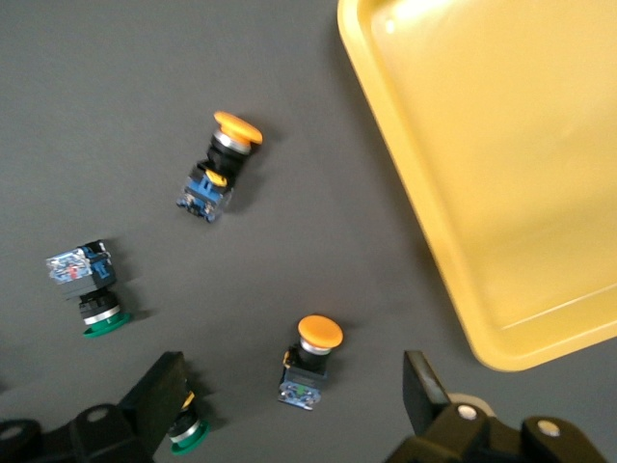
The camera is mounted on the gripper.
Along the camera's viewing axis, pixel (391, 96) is 10.2in out.
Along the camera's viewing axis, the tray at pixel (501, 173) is 11.7in out.
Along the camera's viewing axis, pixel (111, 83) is 11.6in out.
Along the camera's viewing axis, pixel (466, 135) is 11.4in out.
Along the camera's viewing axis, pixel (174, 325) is 13.7in out.
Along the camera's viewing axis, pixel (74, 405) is 14.8in out.
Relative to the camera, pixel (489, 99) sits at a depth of 11.2in.
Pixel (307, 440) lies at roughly 14.8in from the camera.
